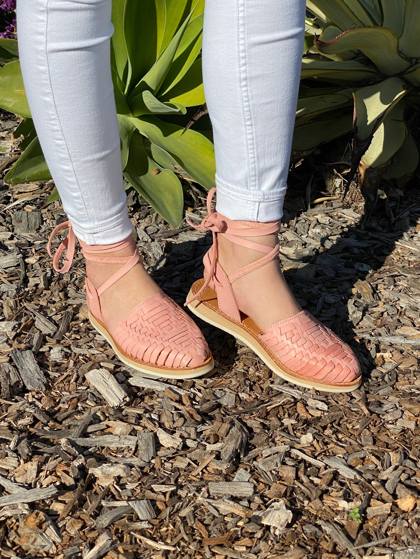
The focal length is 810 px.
How wide does the large weathered wood piece seen at <107, 386> measure? Reply in plain English.
The large weathered wood piece seen at <107, 386>: about 2.4 cm.
Would you mind estimating how wide the pink leather huarache sandal seen at <283, 337> is? Reply in plain English.
7.9 cm
Based on this photo, what's the distance between the tan rubber sole seen at <254, 341> and the sandal toe cap seen at <312, 350>? Reply in plain English.
About 7.4 cm, straight-line.
What's the span of the pink leather huarache sandal seen at <283, 337> along its longest direction? Reply in plain English.
It's about 25.6 cm long.
What's the depth to the sandal toe cap seen at <312, 350>? Reply in plain English.
I'd estimate 90.2 cm.
what's the real distance the large weathered wood piece seen at <107, 386> to the pink ankle wrap strap seen at <235, 238>
Reply in plain English.
It comes to 22.6 cm.
How far is the pink ankle wrap strap seen at <235, 238> from me, looking through this camera? Reply in plain English.
That's 90.0 cm.
